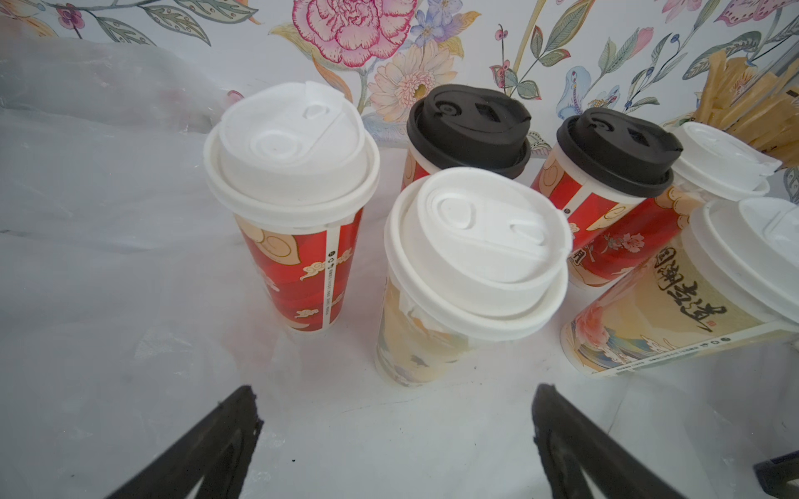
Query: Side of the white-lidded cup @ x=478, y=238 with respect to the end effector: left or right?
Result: For alignment with the white-lidded cup @ x=478, y=238, the direction of travel is right.
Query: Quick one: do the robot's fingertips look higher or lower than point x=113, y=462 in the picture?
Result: The robot's fingertips are higher in the picture.
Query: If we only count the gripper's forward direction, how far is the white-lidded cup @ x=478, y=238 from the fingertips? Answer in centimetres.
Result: The white-lidded cup @ x=478, y=238 lies ahead of the gripper tips, along the gripper axis, by 4.4 centimetres.
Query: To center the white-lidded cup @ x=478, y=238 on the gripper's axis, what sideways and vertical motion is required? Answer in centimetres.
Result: To line the gripper up with the white-lidded cup @ x=478, y=238 in its own frame, it should move 3.5 centimetres right and 3.7 centimetres up.
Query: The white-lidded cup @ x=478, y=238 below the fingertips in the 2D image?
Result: No.
